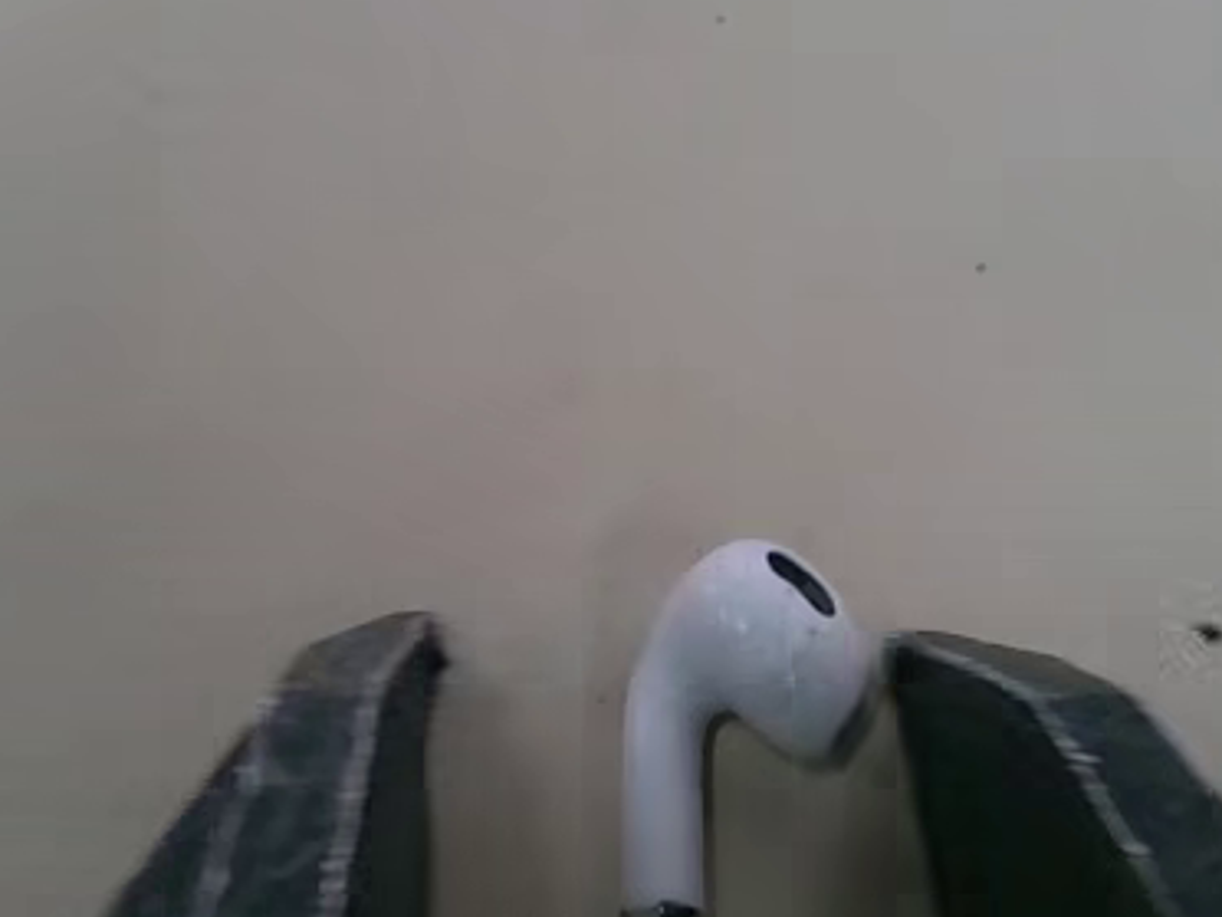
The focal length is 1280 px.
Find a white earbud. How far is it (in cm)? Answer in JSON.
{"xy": [721, 705], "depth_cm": 9.6}
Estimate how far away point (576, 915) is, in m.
0.097
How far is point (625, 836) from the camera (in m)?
0.097
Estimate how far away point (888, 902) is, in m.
0.098
